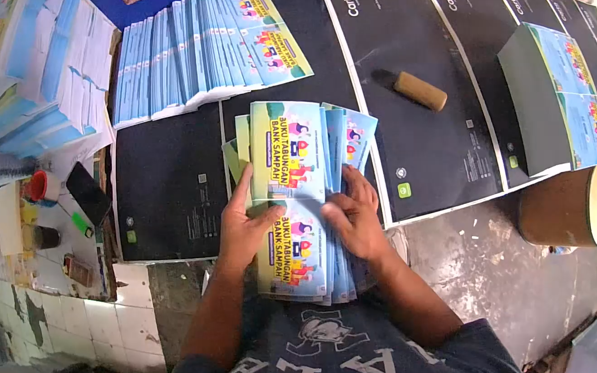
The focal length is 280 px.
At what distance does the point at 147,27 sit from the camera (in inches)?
22.25

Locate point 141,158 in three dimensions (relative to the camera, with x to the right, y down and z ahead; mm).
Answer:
(-343, -57, 544)

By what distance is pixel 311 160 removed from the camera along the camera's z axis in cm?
43.5

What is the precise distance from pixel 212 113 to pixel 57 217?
48.5 centimetres

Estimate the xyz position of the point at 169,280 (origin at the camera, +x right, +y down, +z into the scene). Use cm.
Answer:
(-67.1, 51.2, 131.3)

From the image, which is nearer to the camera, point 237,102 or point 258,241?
point 258,241

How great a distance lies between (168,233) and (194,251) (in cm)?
6.7

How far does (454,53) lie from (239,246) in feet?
1.973

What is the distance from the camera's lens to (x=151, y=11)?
56.2 cm

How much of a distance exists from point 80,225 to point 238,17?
0.596m

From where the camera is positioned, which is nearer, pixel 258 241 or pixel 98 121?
pixel 258 241

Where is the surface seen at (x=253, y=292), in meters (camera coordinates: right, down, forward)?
(-0.071, 0.175, 0.434)

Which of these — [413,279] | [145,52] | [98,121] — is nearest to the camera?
[413,279]

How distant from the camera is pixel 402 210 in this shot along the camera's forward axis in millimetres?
497

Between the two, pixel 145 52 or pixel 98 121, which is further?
pixel 145 52

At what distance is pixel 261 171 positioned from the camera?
420mm

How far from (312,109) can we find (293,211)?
167 mm

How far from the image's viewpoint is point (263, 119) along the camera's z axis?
0.424 metres

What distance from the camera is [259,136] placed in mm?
421

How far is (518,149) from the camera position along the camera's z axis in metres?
0.489

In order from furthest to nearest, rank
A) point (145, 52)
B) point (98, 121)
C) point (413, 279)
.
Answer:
point (145, 52)
point (98, 121)
point (413, 279)

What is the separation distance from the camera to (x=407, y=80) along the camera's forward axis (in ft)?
1.600

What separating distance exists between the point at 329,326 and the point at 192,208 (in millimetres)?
338
